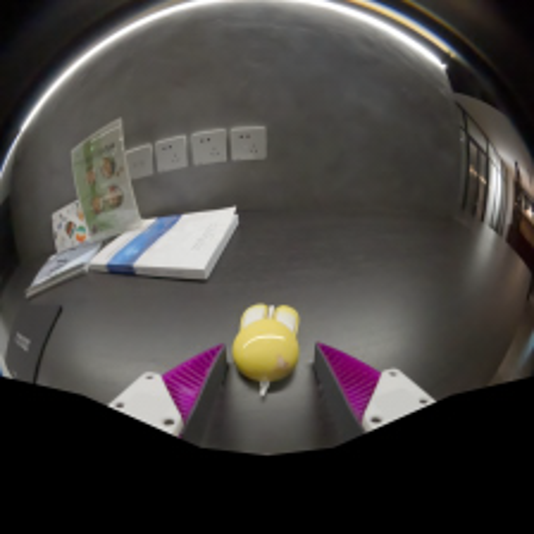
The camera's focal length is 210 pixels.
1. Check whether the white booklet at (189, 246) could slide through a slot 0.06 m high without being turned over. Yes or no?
yes
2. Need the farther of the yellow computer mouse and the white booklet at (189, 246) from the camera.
the white booklet
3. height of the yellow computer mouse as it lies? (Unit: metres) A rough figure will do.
0.04 m
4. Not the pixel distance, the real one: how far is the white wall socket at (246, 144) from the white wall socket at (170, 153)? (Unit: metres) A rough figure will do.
0.20 m
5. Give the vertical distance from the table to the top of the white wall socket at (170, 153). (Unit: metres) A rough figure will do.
0.23 m
